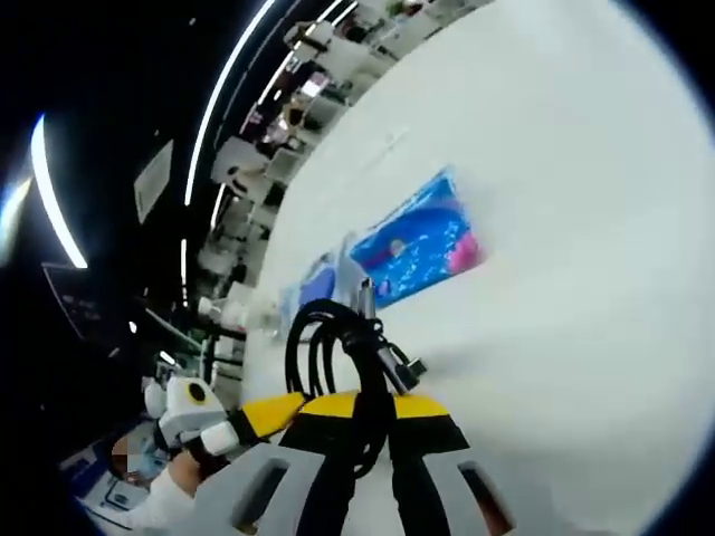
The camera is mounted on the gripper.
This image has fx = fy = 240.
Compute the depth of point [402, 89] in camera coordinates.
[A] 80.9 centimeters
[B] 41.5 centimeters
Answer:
[B] 41.5 centimeters
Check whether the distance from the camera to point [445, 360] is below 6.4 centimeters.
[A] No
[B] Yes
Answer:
[A] No
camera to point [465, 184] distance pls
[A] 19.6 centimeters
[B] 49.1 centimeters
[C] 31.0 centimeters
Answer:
[A] 19.6 centimeters
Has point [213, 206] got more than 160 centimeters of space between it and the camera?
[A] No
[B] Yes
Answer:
[B] Yes
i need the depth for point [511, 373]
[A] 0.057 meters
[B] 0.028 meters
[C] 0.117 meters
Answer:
[C] 0.117 meters
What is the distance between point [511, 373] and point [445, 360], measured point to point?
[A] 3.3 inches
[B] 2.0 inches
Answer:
[B] 2.0 inches
